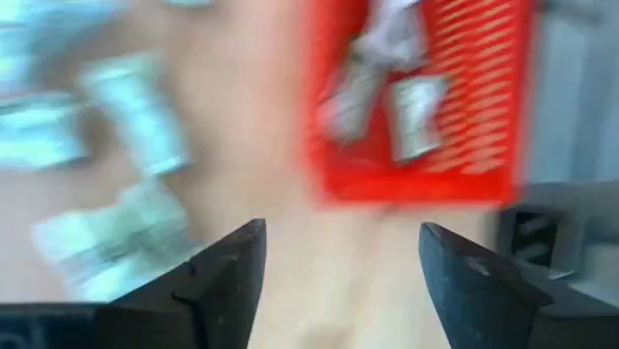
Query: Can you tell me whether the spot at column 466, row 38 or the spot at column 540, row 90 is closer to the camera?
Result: Going with the spot at column 466, row 38.
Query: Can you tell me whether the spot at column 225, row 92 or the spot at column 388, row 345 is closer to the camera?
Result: Going with the spot at column 225, row 92.
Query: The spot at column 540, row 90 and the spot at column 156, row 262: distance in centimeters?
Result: Close to 28.6 centimeters.
